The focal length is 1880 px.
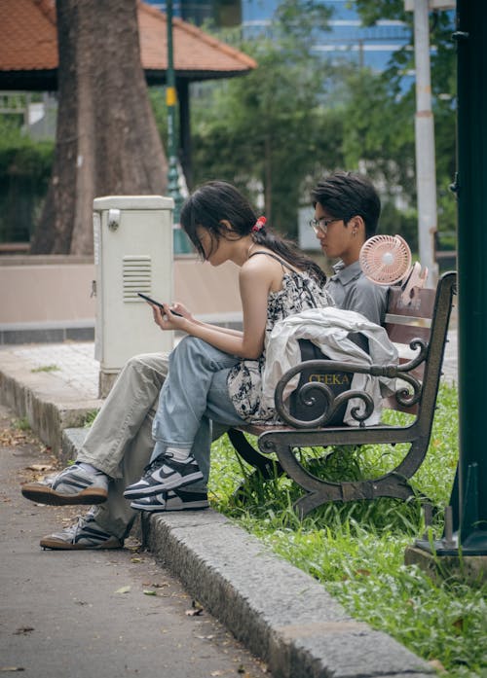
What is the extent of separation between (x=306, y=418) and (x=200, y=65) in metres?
32.1

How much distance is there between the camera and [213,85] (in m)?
71.2

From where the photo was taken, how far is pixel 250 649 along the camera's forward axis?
524 centimetres

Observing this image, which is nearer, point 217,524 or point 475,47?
point 475,47

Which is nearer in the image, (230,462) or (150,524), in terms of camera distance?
(150,524)

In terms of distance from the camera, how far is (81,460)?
23.6 feet

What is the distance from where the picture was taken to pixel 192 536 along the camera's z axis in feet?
20.9

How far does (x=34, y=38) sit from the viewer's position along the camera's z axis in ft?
123

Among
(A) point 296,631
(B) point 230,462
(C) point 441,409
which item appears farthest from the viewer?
(C) point 441,409

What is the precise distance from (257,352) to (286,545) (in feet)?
3.79

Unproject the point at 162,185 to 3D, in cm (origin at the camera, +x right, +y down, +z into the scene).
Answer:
(-121, -229, 2798)

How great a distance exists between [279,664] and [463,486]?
90 cm

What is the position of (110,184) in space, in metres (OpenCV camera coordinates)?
(-1.95, -2.27, 27.67)

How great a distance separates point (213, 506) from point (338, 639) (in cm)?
276

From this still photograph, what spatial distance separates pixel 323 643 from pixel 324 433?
199 centimetres

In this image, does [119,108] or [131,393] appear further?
[119,108]

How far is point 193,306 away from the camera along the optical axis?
22947 mm

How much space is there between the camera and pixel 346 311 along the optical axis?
682 cm

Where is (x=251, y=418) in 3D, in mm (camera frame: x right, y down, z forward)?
(30, 294, 6923)

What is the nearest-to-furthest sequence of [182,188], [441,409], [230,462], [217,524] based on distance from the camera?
1. [217,524]
2. [230,462]
3. [441,409]
4. [182,188]

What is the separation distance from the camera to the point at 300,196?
53.4m

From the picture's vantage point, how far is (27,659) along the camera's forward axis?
5238 mm

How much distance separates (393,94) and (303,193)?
1738cm
